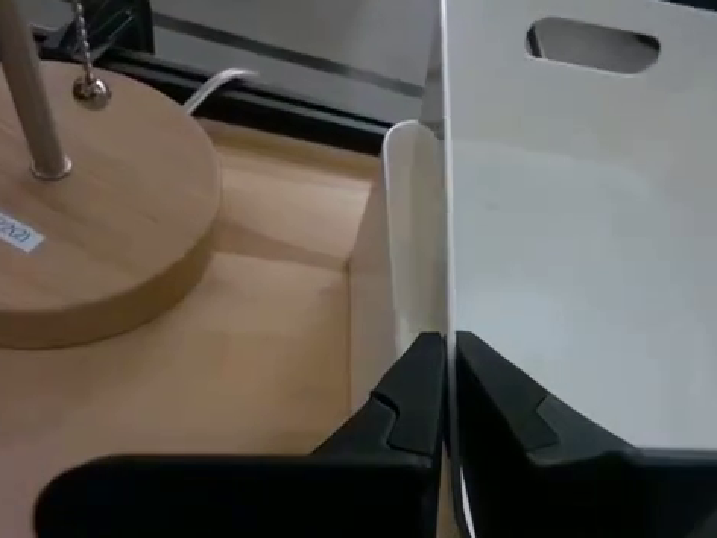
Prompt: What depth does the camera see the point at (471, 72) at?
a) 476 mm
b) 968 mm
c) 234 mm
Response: c

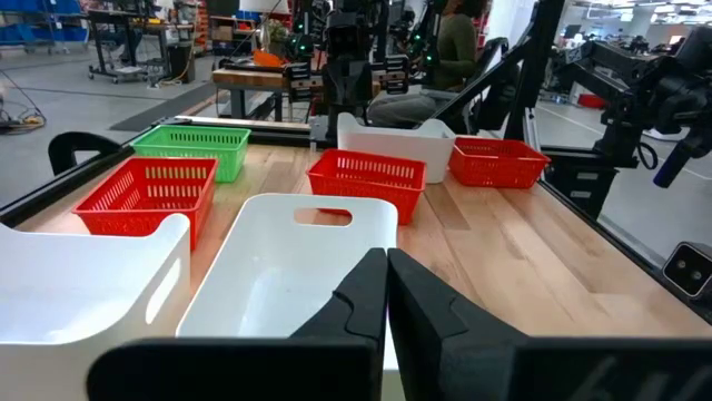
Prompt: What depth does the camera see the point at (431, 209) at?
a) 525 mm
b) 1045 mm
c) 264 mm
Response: a

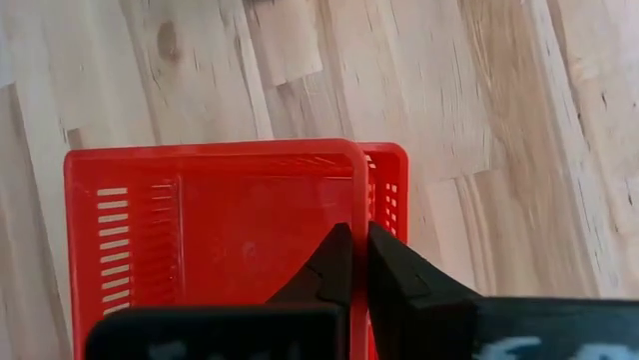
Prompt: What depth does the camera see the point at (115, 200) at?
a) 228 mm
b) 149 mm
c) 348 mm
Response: b

